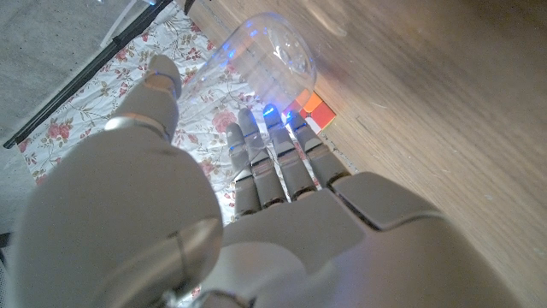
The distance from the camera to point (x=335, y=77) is 0.190 metres.
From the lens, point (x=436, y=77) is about 0.107 metres away.
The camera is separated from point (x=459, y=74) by 0.096 metres.
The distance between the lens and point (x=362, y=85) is 0.163 metres.
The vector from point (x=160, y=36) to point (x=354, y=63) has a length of 0.816 metres.
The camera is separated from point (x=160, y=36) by 0.719 metres.
